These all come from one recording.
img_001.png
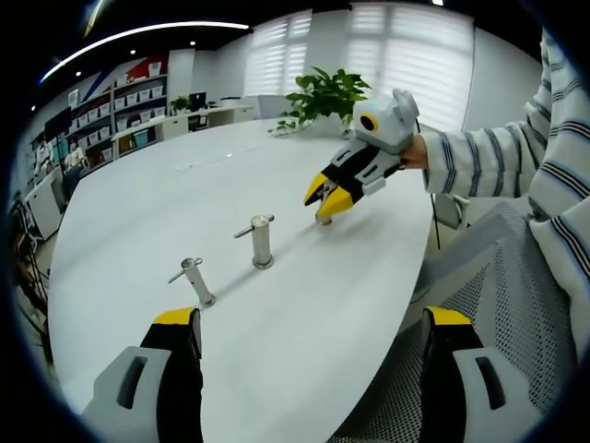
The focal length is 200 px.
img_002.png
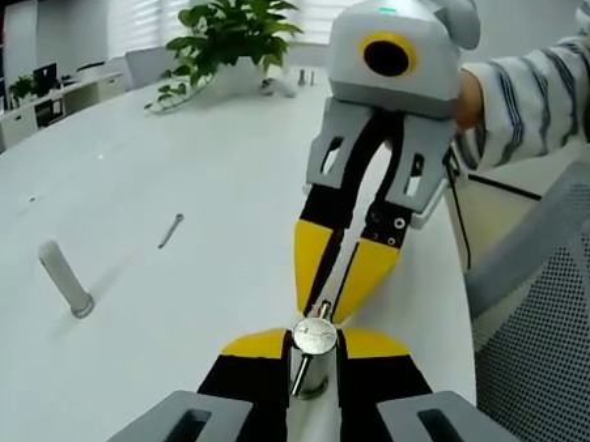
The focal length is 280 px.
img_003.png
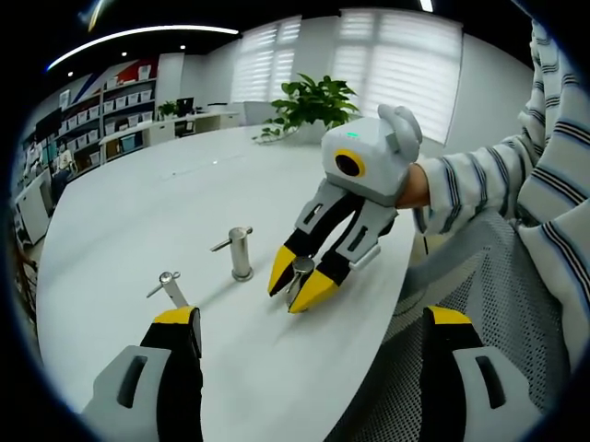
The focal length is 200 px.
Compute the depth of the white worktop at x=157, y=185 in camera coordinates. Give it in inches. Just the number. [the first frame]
14.6
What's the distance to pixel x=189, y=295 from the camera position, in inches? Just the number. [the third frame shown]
7.2
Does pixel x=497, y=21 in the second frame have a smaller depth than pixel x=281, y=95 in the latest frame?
yep
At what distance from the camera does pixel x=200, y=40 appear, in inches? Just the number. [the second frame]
25.2
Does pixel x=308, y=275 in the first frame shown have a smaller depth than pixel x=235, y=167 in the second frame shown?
yep
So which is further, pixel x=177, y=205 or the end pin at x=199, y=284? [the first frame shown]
pixel x=177, y=205
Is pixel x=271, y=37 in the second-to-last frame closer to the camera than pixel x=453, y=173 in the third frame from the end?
nope
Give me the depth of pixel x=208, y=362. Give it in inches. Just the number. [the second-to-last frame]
6.3
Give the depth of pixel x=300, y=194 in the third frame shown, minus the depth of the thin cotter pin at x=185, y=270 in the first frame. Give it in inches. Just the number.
11.0
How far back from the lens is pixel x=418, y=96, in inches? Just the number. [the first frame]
64.3
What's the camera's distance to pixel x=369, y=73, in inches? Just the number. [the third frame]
71.4
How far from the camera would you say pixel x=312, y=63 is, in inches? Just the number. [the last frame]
84.2
